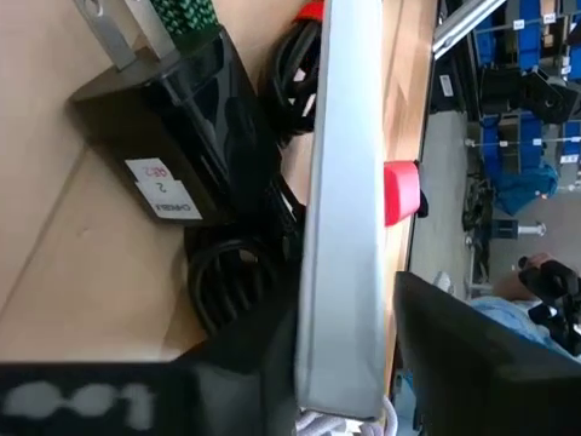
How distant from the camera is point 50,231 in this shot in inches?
3.51

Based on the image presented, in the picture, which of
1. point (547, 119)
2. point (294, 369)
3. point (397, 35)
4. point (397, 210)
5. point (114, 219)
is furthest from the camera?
point (547, 119)

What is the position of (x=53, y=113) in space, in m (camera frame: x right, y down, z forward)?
(-0.052, -0.023, 0.090)

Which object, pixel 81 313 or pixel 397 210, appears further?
pixel 397 210

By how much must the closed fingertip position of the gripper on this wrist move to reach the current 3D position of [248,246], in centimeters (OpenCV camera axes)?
(-3.0, -1.2, 1.0)

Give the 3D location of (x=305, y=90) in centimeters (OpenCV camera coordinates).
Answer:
(0.6, -4.6, 14.0)

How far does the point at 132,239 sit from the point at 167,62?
48 millimetres

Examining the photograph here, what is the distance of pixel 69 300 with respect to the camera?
9.3cm

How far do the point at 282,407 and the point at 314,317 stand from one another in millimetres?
17

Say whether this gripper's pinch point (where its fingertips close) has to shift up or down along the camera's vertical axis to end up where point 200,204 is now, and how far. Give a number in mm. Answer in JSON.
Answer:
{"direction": "up", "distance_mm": 23}

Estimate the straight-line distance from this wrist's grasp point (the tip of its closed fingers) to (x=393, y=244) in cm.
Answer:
20.3

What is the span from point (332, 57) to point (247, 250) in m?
0.059

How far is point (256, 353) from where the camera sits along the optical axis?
6.3cm

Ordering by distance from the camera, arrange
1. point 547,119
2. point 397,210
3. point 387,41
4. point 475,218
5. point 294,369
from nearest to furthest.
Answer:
point 294,369 < point 397,210 < point 387,41 < point 547,119 < point 475,218

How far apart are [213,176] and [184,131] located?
0.012 metres

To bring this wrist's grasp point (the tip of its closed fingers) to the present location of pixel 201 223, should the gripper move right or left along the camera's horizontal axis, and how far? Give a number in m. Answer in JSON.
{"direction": "left", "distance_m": 0.040}

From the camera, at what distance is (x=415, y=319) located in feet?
0.280

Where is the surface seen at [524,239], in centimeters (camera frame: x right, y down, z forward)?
(247.4, 22.3, 395.6)

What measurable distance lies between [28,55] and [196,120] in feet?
0.123

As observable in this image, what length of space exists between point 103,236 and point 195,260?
2.5 cm

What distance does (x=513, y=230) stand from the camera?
4053mm

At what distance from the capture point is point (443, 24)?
425 millimetres

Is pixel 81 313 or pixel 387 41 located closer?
pixel 81 313

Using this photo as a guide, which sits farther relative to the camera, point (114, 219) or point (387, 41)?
point (387, 41)

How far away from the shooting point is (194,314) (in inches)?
4.93

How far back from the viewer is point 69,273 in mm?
93

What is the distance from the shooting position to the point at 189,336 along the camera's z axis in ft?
0.407
